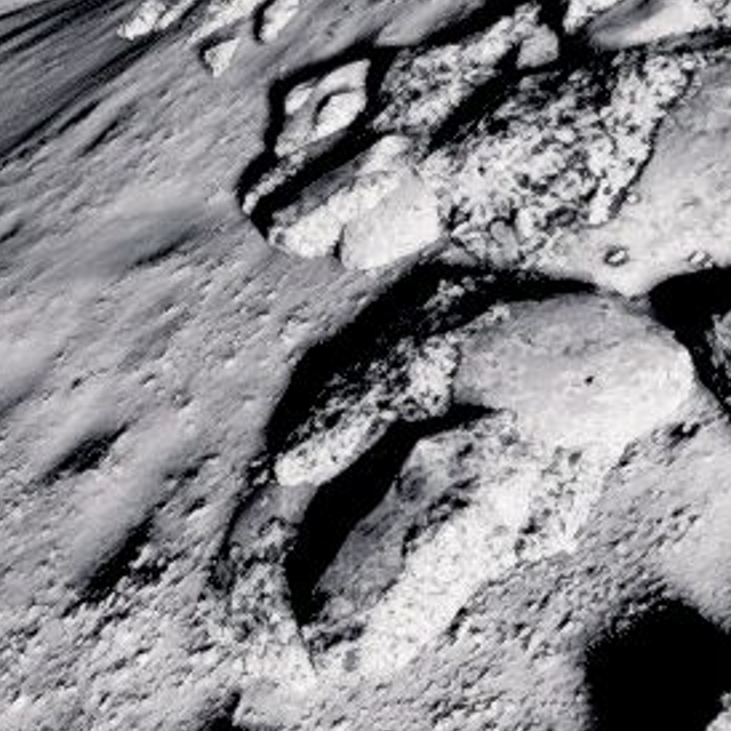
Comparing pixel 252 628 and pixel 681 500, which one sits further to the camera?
pixel 252 628

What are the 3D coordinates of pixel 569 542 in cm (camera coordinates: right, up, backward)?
(84, -70, -356)

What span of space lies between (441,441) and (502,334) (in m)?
0.63

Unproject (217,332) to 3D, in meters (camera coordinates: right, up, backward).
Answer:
(-0.97, 0.24, -5.63)

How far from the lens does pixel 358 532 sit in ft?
12.4

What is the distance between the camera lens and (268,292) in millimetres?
5637

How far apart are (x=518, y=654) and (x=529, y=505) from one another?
587mm

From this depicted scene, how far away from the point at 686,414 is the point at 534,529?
0.81 metres

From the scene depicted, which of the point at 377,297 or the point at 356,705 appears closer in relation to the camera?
the point at 356,705

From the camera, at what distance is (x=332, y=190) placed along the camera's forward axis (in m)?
5.36

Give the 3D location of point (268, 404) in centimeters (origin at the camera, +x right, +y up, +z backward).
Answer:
(-54, -20, -488)

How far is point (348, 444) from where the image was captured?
165 inches

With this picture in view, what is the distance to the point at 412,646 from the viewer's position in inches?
137

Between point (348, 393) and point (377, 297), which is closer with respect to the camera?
point (348, 393)

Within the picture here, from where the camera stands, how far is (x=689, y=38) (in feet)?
14.8

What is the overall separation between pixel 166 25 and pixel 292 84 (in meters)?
4.47

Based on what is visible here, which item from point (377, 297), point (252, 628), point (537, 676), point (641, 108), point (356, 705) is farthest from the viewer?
point (377, 297)

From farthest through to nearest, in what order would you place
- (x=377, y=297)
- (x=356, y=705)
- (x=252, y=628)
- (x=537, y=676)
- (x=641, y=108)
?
(x=377, y=297) → (x=641, y=108) → (x=252, y=628) → (x=356, y=705) → (x=537, y=676)

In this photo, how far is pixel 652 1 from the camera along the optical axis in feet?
16.0

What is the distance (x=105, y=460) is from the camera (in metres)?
5.33

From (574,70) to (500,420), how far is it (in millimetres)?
2287

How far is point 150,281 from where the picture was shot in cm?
651

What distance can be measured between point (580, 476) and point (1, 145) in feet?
33.4
